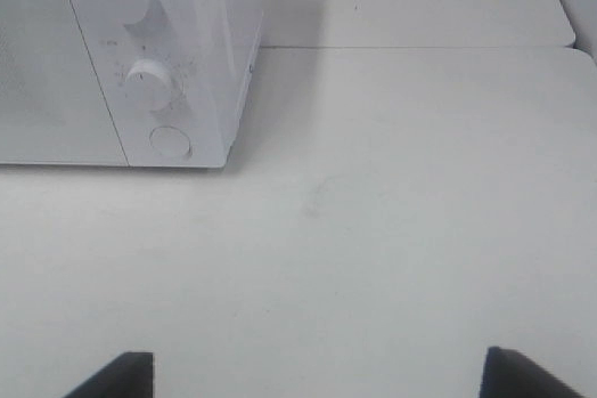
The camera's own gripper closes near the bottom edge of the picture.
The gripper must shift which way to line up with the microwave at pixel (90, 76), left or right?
left

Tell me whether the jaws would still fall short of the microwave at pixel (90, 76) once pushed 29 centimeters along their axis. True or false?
true

